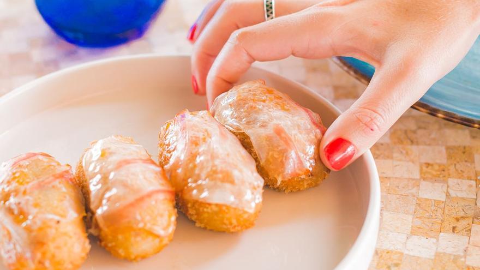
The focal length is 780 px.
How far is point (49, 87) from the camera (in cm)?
48.7
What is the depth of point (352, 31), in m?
0.45
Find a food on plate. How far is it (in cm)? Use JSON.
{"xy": [126, 198], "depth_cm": 37.0}
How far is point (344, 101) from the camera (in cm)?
53.1
